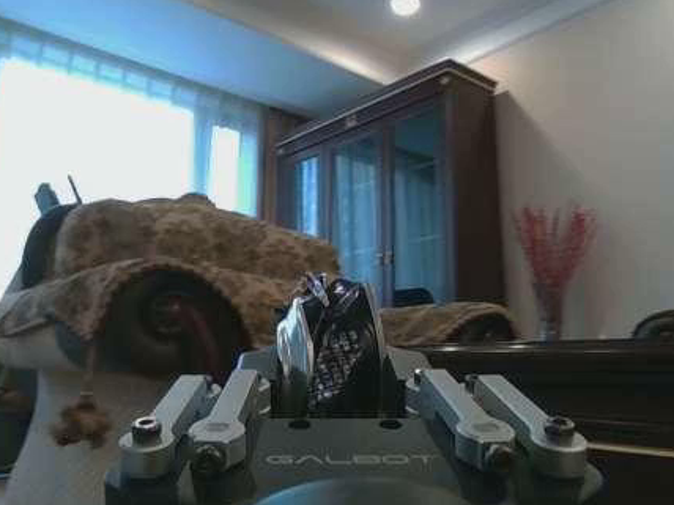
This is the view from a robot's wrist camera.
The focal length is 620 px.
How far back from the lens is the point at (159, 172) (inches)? 154.9 inches
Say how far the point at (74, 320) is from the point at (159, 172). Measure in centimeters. 303.3 centimeters
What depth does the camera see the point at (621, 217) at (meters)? 2.854 meters
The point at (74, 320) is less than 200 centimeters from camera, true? yes
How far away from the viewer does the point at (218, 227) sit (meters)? 1.916 meters
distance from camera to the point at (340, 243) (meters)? 3.733 meters
